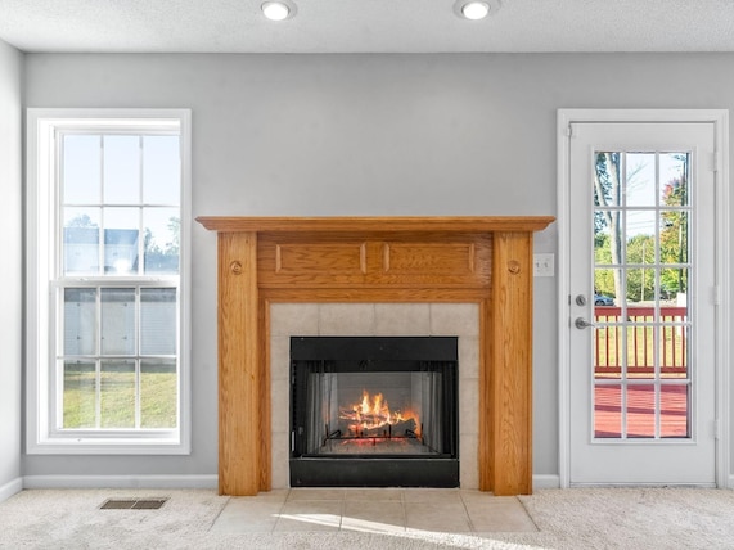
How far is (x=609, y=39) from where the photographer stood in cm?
300

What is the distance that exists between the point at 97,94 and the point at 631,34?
2.90 m

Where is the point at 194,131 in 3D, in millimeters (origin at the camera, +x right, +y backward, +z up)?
(-961, -3224, 800)

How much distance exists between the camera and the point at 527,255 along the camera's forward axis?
3.03m

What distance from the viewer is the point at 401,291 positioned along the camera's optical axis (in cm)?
312

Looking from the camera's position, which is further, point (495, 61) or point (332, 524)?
point (495, 61)

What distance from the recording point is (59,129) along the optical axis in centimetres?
331

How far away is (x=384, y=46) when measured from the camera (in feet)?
10.3

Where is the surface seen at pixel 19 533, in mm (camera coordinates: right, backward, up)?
(-1564, -2618, -1168)

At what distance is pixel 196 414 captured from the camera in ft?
10.6

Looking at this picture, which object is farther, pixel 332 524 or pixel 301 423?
pixel 301 423

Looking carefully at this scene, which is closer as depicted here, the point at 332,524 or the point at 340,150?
the point at 332,524

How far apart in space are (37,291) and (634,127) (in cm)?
345

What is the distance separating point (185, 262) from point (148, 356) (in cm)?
59

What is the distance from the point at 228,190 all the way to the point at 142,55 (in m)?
0.90

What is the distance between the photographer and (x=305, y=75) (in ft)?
10.6

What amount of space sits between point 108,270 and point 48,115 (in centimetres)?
91

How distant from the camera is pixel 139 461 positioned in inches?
127

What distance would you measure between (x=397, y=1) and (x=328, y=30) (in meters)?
0.45

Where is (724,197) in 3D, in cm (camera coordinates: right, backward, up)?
(199, -316, 43)

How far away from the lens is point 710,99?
3.18m
